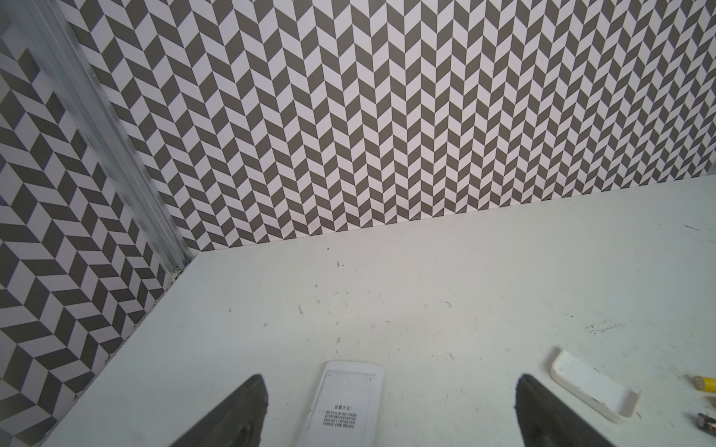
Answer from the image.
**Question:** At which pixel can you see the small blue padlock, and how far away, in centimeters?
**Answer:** Not in frame

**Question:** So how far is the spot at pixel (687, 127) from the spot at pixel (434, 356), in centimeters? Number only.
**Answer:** 73.2

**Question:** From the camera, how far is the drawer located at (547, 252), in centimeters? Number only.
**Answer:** Not visible

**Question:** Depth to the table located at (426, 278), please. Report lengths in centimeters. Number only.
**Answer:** 34.6

